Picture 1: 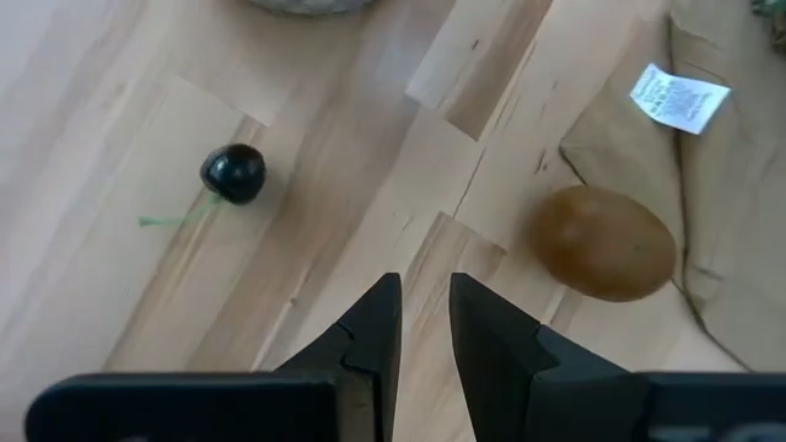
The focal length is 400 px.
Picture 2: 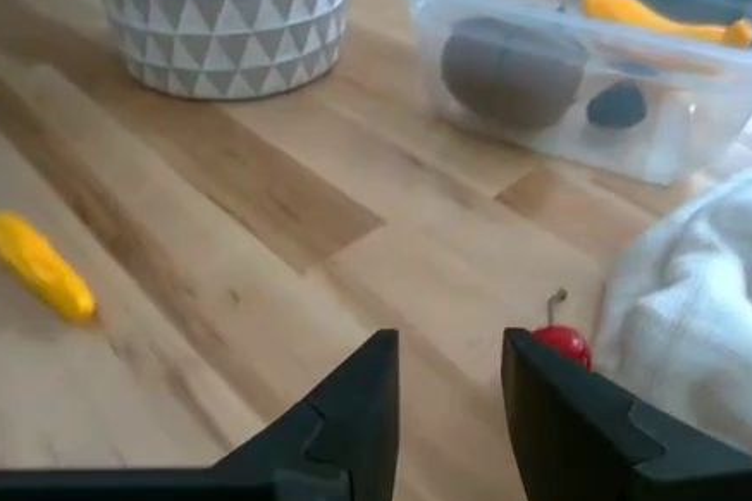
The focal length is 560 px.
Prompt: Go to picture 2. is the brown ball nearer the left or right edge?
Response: right

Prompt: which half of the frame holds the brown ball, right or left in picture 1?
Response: right

